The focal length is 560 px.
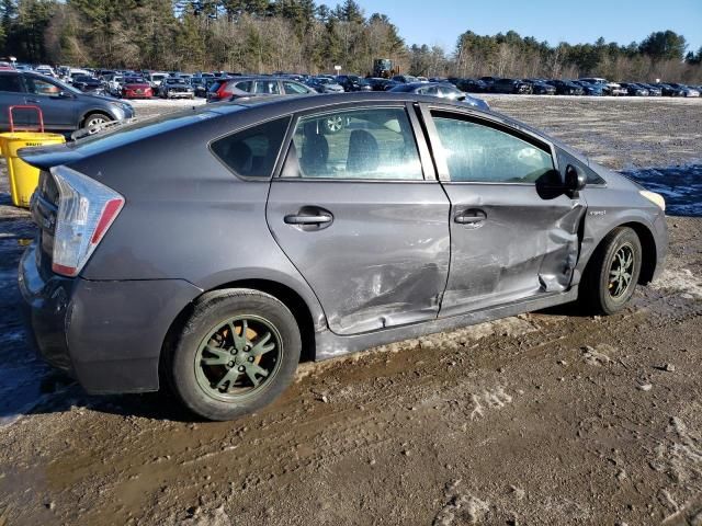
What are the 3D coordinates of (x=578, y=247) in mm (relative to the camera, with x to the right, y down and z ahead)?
(1628, -114, 4023)

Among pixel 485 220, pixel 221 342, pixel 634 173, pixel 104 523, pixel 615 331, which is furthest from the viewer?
pixel 634 173

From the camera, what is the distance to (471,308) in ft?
11.9

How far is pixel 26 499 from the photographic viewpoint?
7.89 feet

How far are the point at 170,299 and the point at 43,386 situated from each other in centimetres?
124

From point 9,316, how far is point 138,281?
214cm

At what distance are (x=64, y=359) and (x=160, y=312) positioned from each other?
49cm

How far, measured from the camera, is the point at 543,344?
397 centimetres

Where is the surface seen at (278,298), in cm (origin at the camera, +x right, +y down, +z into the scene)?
(-39, 19, 301)

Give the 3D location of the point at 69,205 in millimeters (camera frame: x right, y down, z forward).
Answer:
(-1300, -266, 2598)

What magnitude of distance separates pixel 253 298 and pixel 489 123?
197 centimetres

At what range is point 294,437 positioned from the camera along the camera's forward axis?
2.89m

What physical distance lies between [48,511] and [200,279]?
115 centimetres

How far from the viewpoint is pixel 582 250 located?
405 cm

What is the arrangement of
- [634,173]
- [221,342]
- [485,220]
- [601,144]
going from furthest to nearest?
[601,144] > [634,173] > [485,220] > [221,342]

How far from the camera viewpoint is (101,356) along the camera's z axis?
2.62 m

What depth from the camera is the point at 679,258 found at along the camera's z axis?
6035 millimetres

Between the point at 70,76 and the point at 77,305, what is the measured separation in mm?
53394

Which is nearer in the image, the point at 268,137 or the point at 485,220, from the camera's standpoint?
the point at 268,137

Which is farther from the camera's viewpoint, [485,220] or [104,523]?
[485,220]

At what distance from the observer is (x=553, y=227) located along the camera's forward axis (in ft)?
12.6

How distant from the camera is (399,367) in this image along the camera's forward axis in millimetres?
3605

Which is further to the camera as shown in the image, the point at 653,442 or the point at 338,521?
the point at 653,442
